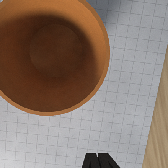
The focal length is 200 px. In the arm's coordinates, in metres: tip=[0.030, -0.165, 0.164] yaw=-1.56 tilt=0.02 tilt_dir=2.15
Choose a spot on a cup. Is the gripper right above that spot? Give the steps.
Cup: at (45, 53)
Where the gripper would land: (83, 98)
Offset right in the image ≈ -0.043 m
Offset up in the image ≈ 0.053 m
Image right, in the arm's axes = (cos(yaw), sin(yaw)) = (cos(-1.56), sin(-1.56)) = (0.011, -1.000)
Image up, in the arm's axes = (-sin(yaw), cos(yaw)) = (1.000, 0.011)
Move = offset right × image right + offset up × image up = -0.043 × (0.011, -1.000) + 0.053 × (1.000, 0.011) = (0.053, 0.044) m
Target = tip + move = (0.030, -0.165) + (0.053, 0.044) = (0.083, -0.121) m
Length of the move = √(0.053² + 0.044²) = 0.069 m
Lined up (within 0.02 m)? 0.069 ≥ 0.02, so no
